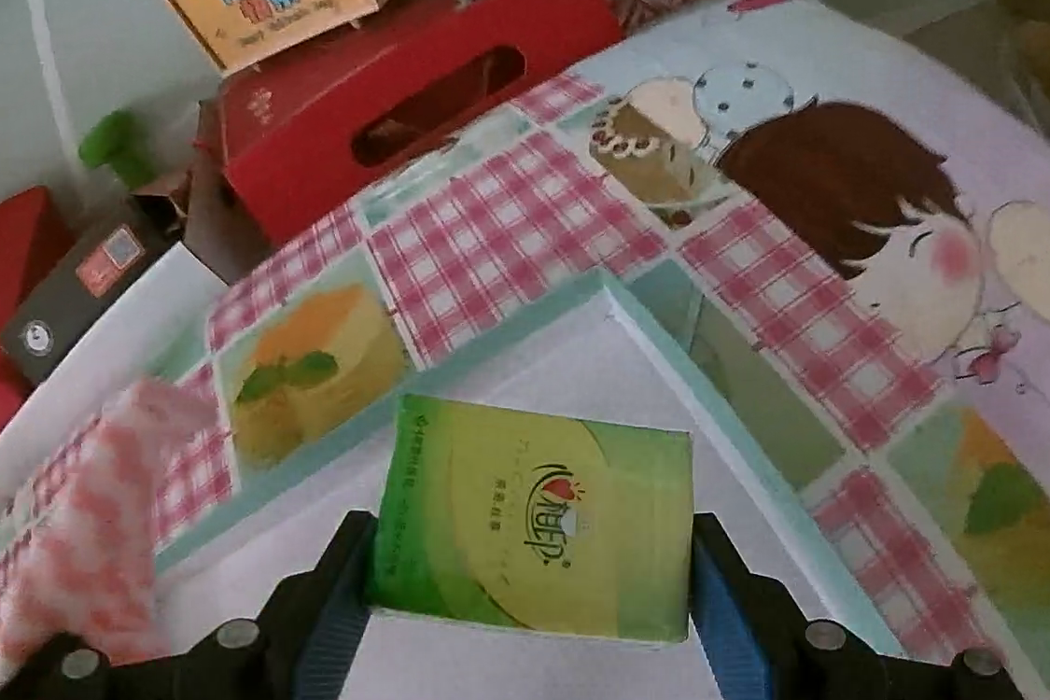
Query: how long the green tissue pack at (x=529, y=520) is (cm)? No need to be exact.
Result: 6 cm
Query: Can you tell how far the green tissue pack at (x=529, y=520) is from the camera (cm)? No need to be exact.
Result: 11 cm
